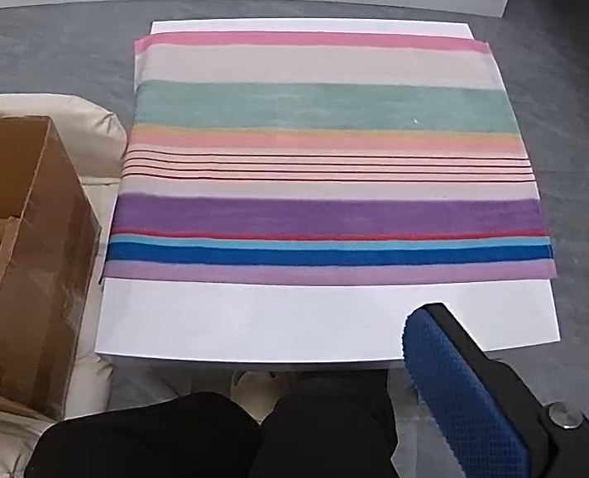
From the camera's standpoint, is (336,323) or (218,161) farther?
(218,161)

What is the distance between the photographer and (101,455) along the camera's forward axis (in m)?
0.427

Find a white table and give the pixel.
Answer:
[317, 313]

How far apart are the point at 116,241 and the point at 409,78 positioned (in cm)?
48.3

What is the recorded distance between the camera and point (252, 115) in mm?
684

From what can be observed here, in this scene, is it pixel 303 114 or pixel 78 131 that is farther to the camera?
pixel 303 114

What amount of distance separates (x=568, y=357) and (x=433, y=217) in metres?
0.667

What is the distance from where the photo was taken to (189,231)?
601 mm

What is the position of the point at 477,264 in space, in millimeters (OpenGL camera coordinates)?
(226, -36, -601)

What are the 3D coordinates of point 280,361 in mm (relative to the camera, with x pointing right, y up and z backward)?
(-11, -132, -541)

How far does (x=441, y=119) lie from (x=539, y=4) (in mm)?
1273

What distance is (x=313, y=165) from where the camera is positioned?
65.3 cm

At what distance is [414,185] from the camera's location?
0.647 meters

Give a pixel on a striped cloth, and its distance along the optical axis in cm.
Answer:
(326,164), 65.6 cm

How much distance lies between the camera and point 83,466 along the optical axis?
1.343ft

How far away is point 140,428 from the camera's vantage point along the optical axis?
19.27 inches

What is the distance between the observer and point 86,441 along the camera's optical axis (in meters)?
0.437
